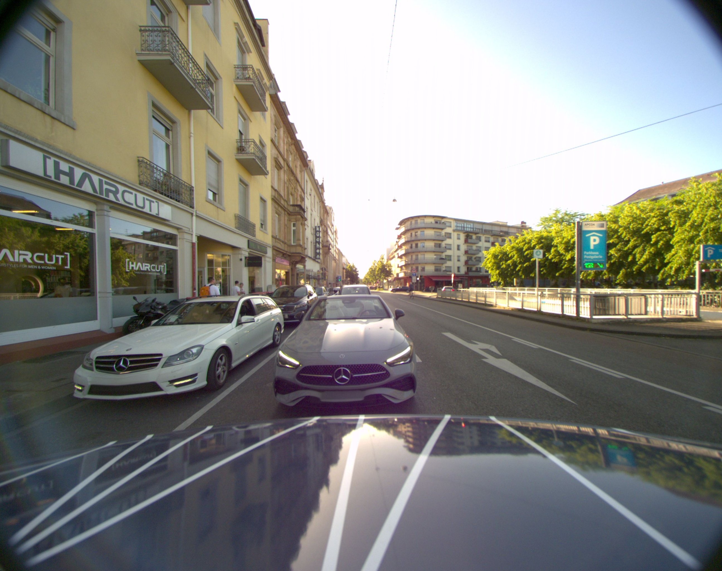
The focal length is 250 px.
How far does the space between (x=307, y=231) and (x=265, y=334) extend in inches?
1082

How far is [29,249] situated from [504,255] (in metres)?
37.1

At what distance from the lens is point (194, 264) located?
10.2m

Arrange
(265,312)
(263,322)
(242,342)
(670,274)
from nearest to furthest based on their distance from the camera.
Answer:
(242,342) < (263,322) < (265,312) < (670,274)

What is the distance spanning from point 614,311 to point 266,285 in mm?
18432

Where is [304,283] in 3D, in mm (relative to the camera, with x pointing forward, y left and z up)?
(29723, 6743, 523)

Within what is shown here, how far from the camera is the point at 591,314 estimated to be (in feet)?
31.1

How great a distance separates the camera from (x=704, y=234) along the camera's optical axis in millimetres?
12885

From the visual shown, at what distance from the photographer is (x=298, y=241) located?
23.7 meters

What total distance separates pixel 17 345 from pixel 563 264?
111 feet

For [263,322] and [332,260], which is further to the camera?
[332,260]

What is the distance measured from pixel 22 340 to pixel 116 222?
3544 mm

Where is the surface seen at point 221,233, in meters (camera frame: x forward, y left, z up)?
(12.16, 6.78, 2.63)

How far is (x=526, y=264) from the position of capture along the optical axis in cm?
2833

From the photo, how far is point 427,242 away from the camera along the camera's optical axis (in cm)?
6098

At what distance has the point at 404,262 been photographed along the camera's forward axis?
63.6 m

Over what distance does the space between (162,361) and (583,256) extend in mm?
13619

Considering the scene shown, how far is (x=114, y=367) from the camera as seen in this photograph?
3.26m

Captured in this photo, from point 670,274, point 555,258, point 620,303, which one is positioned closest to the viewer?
point 620,303

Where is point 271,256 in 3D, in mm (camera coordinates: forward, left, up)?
(18931, 6811, 2379)

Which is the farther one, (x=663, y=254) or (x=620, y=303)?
(x=663, y=254)

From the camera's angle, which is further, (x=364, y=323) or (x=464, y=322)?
(x=464, y=322)

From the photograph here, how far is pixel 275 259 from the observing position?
19.6 meters
